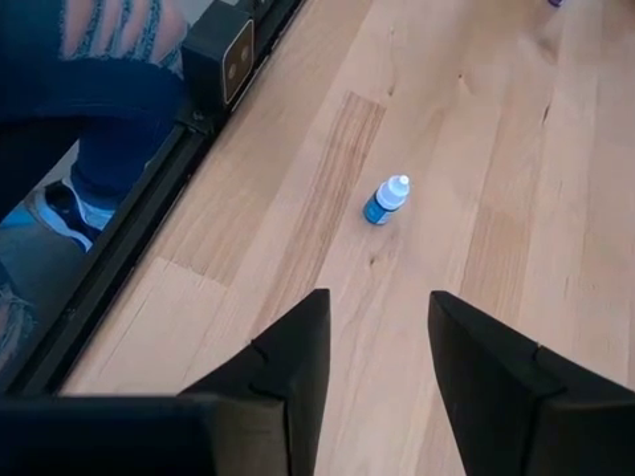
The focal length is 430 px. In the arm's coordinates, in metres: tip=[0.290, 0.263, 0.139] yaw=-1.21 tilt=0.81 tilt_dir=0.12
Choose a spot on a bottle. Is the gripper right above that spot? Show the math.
Bottle: at (385, 199)
Spot straight below the gripper: (296, 374)
Offset right in the image ≈ 0.045 m
Offset up in the image ≈ 0.103 m
Image right, in the arm's axes = (cos(yaw), sin(yaw)) = (cos(-1.21), sin(-1.21)) = (0.353, -0.936)
Image up, in the arm's axes = (-sin(yaw), cos(yaw)) = (0.936, 0.353)
Move = offset right × image right + offset up × image up = 0.045 × (0.353, -0.936) + 0.103 × (0.936, 0.353) = (0.112, -0.006) m
New position = tip + move = (0.290, 0.263) + (0.112, -0.006) = (0.402, 0.257) m
Length of the move = √(0.112² + (-0.006)²) = 0.112 m
Lined up (within 0.02 m)? 0.112 ≥ 0.02, so no
